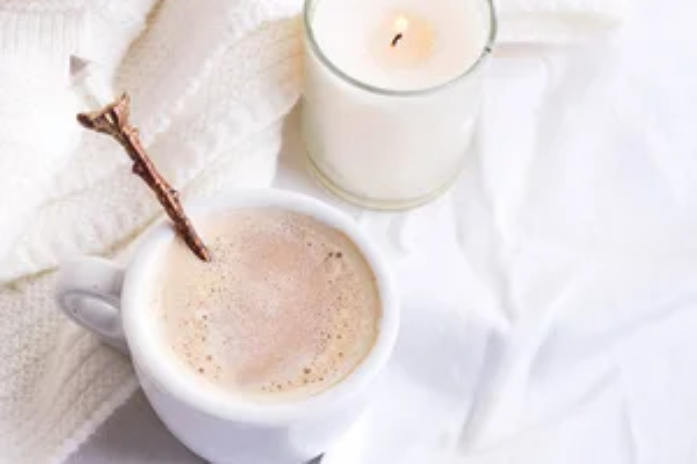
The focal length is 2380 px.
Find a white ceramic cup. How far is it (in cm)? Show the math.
Pixel: (198, 397)
Endpoints: (61, 267), (358, 416)
Apparent size = sqrt((358 - 61)^2 + (416 - 267)^2) = 332 px
Real size ≈ 10.4 cm
Depth = focal length * real size / apparent size = 2380 * 10.4 / 332 = 74.6 cm
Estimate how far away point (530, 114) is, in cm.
88.0
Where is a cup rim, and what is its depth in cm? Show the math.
Pixel: (210, 393)
Endpoints: (124, 328), (398, 305)
Apparent size = sqrt((398 - 124)^2 + (328 - 305)^2) = 275 px
Real size ≈ 8.5 cm
Depth = focal length * real size / apparent size = 2380 * 8.5 / 275 = 73.6 cm
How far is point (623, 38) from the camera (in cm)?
90.2
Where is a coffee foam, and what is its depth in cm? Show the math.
Pixel: (268, 305)
Endpoints: (159, 293), (379, 316)
Apparent size = sqrt((379 - 159)^2 + (316 - 293)^2) = 221 px
Real size ≈ 7.0 cm
Depth = focal length * real size / apparent size = 2380 * 7.0 / 221 = 75.4 cm
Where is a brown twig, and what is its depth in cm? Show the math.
Pixel: (145, 168)
Endpoints: (103, 110), (207, 263)
Apparent size = sqrt((207 - 103)^2 + (263 - 110)^2) = 185 px
Real size ≈ 5.9 cm
Depth = focal length * real size / apparent size = 2380 * 5.9 / 185 = 75.9 cm
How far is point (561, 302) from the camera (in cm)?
82.1
